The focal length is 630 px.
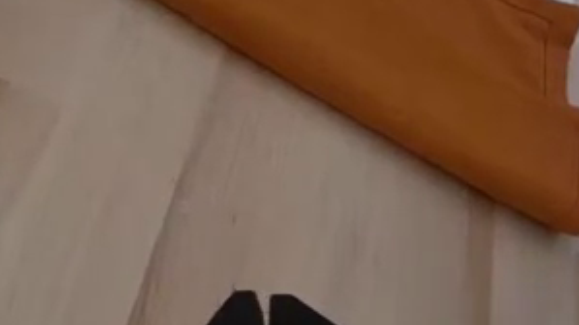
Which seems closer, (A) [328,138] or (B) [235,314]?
(B) [235,314]

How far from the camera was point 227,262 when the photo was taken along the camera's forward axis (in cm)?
21.9

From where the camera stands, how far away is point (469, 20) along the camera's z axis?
345 millimetres

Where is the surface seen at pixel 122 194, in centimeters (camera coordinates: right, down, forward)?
(-5.8, 1.1, 21.2)

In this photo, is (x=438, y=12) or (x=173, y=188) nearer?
(x=173, y=188)

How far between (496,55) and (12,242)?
10.21 inches

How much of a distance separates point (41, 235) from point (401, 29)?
19.8 cm

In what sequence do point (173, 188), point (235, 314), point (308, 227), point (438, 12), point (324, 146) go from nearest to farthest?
point (235, 314)
point (173, 188)
point (308, 227)
point (324, 146)
point (438, 12)

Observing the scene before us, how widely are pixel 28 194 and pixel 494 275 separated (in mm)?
194

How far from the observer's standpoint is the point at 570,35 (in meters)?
0.37

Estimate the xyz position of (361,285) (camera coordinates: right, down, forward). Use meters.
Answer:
(0.027, 0.047, 0.242)

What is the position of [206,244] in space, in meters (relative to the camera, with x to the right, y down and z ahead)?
(-0.030, 0.029, 0.218)

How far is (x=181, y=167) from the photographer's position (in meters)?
0.23

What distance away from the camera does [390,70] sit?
0.959 ft

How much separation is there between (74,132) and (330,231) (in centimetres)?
10.3

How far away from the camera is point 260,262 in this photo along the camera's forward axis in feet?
0.74

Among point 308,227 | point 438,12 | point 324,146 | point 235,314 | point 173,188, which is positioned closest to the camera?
point 235,314

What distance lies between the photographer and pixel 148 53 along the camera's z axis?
9.68 inches

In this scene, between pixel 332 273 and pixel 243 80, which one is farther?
pixel 243 80

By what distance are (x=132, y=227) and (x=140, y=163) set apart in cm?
2.5

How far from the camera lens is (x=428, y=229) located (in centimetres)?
27.2

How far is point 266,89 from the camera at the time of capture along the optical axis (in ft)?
0.87
